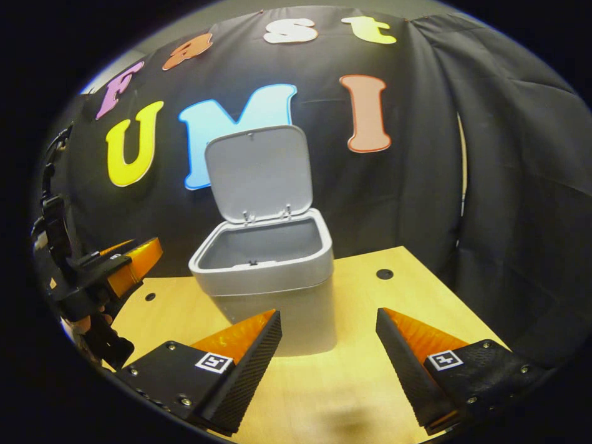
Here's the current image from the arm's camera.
[request] Report the point-to-point distance between the spot at (258, 128) and the spot at (249, 284). In cm, please.
[reply] 28.4 cm
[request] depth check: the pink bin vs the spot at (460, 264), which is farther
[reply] Can't see any pink bin
[request] what's the real distance the spot at (373, 110) to the spot at (341, 344)
In cm, please.
[reply] 71.0 cm
[request] Locate the bin with one point.
[reply] (276, 291)
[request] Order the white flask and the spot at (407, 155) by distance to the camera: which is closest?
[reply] Not found
